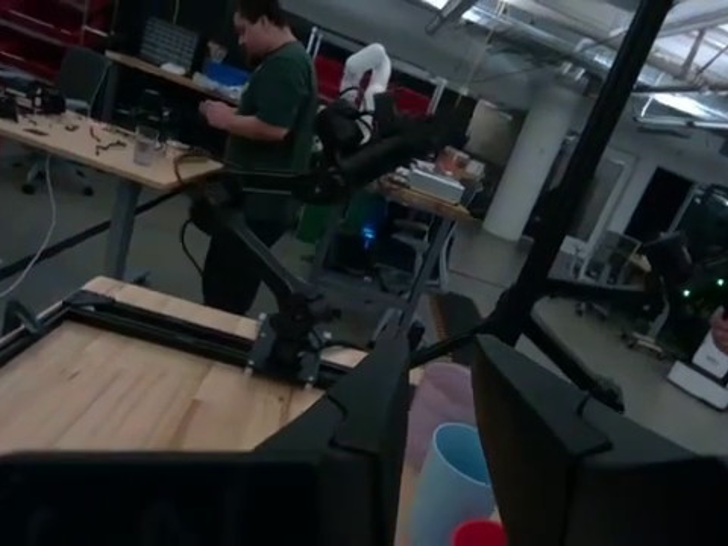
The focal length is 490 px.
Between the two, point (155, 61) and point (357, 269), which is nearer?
point (357, 269)

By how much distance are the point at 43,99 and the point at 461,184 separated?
208.7cm

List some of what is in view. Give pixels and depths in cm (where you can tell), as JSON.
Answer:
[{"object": "light-blue cup", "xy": [446, 473], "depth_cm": 39.1}, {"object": "person", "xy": [267, 106]}]

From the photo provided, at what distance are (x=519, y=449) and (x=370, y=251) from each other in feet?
9.95

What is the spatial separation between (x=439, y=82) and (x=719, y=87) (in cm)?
240.4

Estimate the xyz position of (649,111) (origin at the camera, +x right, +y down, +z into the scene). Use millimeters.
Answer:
(2955, -1671, 4842)

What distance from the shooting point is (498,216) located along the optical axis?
5.17m

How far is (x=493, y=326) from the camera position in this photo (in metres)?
0.80

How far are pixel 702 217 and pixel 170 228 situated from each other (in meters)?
4.82

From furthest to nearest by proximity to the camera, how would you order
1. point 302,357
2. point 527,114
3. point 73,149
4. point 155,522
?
point 527,114 → point 73,149 → point 302,357 → point 155,522

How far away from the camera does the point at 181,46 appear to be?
4.14m

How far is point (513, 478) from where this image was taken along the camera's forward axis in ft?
0.27

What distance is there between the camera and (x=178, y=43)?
4.14 m

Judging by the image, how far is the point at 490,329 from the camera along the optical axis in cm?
80.6

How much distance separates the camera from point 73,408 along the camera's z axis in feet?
2.20

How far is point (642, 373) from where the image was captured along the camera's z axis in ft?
13.20

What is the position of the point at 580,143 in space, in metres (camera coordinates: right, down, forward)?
(0.334, -0.200, 0.734)

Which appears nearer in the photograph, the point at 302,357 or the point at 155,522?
the point at 155,522
